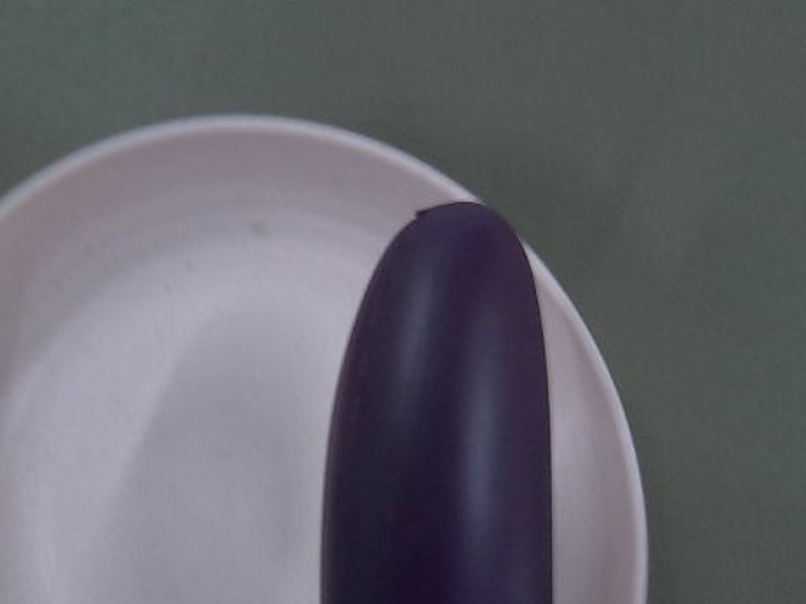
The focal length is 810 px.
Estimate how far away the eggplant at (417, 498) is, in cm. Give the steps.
True span ≈ 3.8 cm
Edges: (324, 498), (549, 498)
Apparent span = 549 - 324 = 225 px
Distance = focal length · true span / apparent span = 810 · 3.8 / 225 = 13.7 cm
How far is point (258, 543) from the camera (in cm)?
22.0
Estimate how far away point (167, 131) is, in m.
0.211
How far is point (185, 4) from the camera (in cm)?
24.2
